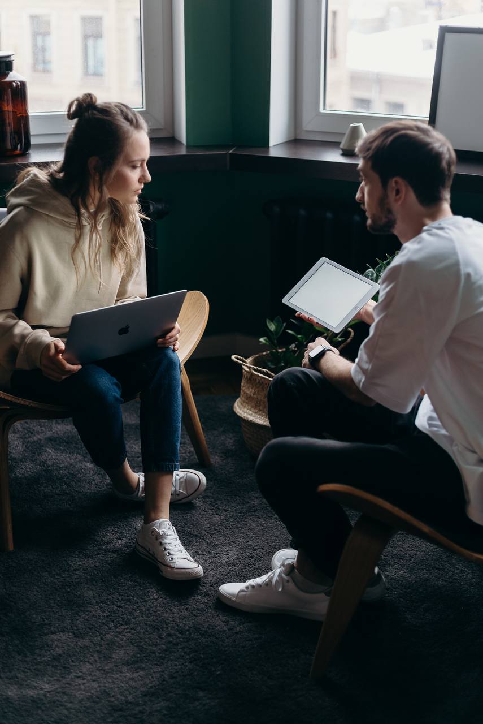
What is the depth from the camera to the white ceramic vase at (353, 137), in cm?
261.7
